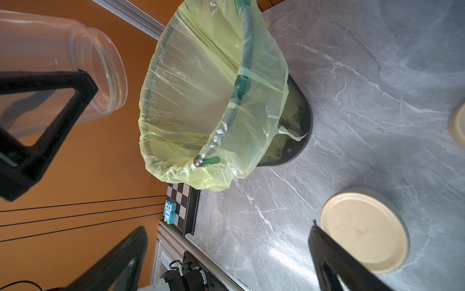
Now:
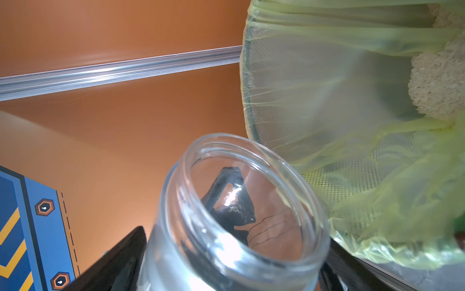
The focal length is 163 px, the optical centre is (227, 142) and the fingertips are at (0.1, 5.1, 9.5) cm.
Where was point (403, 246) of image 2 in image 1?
[179, 167]
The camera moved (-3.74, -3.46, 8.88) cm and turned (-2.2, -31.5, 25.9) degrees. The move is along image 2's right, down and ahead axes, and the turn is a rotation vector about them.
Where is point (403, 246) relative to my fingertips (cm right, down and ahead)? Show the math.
Match in image 1: (179, 167)
Lens distortion: small
Without the rotation = (179, 167) rotated by (2.2, 31.5, -25.9) degrees = (283, 159)
Parallax in x = 283 - 403 = -120 px
Pixels from centre = 283 - 227 = 56 px
Depth = (focal length · move right - pixels from centre · move ahead) / parallax = (163 · (-3.74) - 56 · 8.88) / (-120) = (-609.62 - 497.28) / (-120) = -1106.9 / (-120) = 9.2 cm
Right of the camera ≈ 9.9 cm
Down from the camera ≈ 5.6 cm
From the fingertips = (right, down, depth) - fingertips = (9.9, 5.6, 9.2) - (0.1, 5.1, 9.5) = (9.8, 0.5, -0.3) cm
Would closing now pinch that exact spot? no
